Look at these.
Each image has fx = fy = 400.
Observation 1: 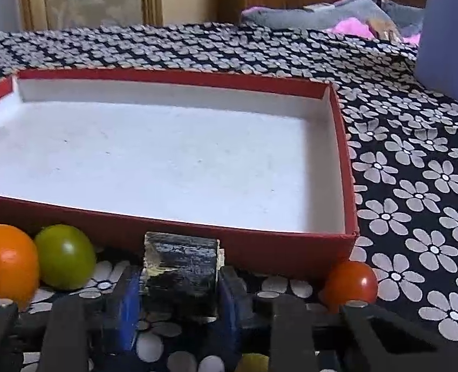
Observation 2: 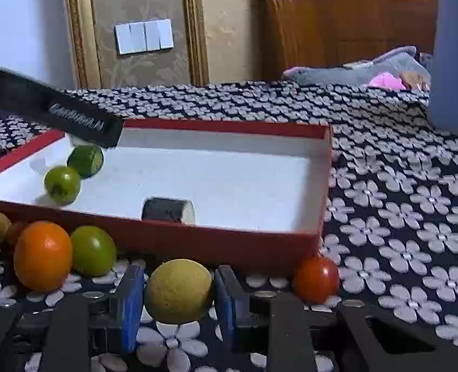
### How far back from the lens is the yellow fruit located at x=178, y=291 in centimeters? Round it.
13cm

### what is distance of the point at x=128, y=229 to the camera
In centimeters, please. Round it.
26cm

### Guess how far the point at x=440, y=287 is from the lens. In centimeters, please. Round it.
22cm

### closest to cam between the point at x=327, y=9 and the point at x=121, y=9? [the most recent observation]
The point at x=121, y=9

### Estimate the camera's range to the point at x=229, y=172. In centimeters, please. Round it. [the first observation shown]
28cm

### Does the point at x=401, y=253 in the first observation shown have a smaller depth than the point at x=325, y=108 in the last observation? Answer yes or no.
Yes

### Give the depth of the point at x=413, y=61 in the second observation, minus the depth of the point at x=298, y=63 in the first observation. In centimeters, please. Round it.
93cm

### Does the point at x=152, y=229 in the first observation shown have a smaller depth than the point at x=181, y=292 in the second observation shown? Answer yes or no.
No

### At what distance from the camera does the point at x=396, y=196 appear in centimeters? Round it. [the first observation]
27cm

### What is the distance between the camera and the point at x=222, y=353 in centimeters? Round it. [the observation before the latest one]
16cm

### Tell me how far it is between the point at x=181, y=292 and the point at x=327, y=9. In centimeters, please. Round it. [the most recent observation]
144cm

